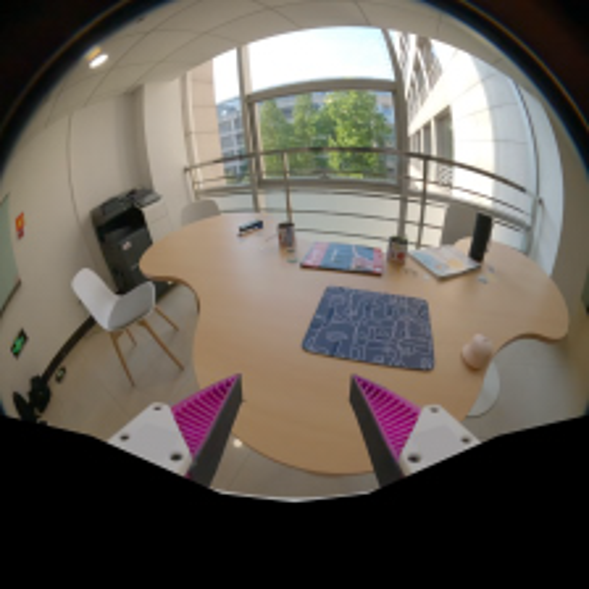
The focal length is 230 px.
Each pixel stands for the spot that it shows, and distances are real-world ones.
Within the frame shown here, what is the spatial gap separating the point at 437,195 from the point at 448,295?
161.6 centimetres

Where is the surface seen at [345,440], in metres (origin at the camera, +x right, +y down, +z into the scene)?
(0.087, 0.249, 0.326)

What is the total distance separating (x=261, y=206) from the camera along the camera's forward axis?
2513 millimetres

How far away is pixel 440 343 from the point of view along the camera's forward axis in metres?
0.47

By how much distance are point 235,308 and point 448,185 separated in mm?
2053

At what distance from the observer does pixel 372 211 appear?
2.02 metres

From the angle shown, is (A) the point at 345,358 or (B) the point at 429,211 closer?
(A) the point at 345,358

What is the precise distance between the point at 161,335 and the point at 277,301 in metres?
1.53

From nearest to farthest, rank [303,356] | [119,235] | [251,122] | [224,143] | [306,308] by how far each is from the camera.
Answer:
1. [303,356]
2. [306,308]
3. [119,235]
4. [251,122]
5. [224,143]

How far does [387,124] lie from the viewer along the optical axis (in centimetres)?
148.3

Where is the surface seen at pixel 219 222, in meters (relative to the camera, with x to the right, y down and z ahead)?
(-0.490, -0.466, 1.396)

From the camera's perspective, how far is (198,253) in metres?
1.00

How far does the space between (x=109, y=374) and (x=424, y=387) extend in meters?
2.07

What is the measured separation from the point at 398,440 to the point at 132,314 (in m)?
1.53

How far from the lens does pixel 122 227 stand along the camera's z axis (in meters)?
1.73

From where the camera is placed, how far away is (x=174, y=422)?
83 millimetres

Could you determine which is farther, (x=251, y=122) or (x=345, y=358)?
(x=251, y=122)

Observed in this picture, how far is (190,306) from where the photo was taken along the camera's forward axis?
79.01 inches

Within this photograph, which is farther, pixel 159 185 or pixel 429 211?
pixel 159 185

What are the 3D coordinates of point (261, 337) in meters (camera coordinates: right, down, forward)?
(-0.080, 0.107, 0.548)

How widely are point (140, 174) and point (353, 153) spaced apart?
2426 mm

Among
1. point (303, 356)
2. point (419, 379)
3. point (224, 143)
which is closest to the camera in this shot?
point (419, 379)

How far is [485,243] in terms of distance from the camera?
0.70 metres
